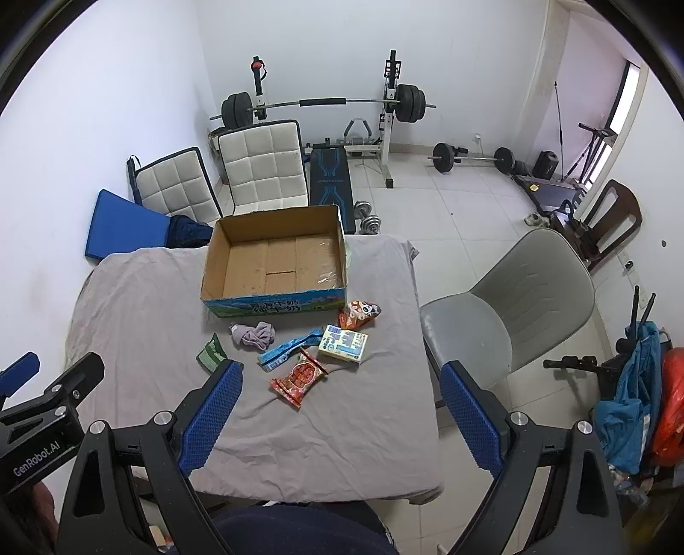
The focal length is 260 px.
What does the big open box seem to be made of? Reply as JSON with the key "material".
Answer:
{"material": "cardboard"}
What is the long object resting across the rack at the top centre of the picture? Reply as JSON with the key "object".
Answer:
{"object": "barbell"}
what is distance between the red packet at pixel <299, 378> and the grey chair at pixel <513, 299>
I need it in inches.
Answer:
36.3
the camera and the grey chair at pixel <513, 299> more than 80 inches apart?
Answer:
No.
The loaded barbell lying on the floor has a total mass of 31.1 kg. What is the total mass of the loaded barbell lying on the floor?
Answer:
31.1 kg
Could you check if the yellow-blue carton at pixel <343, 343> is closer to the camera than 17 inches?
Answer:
No.
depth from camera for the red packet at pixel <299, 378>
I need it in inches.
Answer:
21.0
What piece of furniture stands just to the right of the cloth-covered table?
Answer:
A grey chair stands just to the right of the table.
